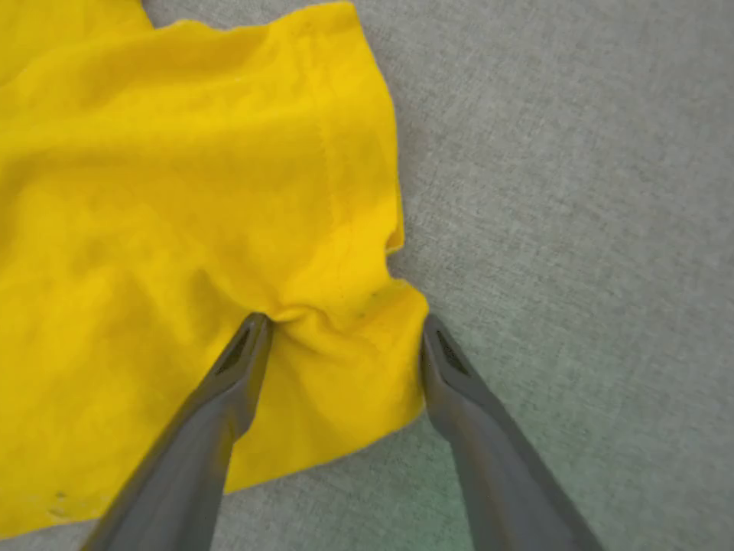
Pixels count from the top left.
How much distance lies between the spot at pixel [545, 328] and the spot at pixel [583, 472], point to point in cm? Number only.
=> 3.8
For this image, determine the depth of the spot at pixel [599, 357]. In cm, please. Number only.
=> 10.3
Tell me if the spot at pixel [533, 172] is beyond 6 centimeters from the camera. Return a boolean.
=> true
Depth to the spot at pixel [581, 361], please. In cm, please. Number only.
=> 10.2
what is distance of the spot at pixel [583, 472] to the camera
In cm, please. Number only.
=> 10.0
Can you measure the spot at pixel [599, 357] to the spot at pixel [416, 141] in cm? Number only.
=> 7.6
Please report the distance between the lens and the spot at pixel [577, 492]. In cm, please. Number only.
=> 10.0
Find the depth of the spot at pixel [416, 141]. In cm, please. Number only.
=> 10.6
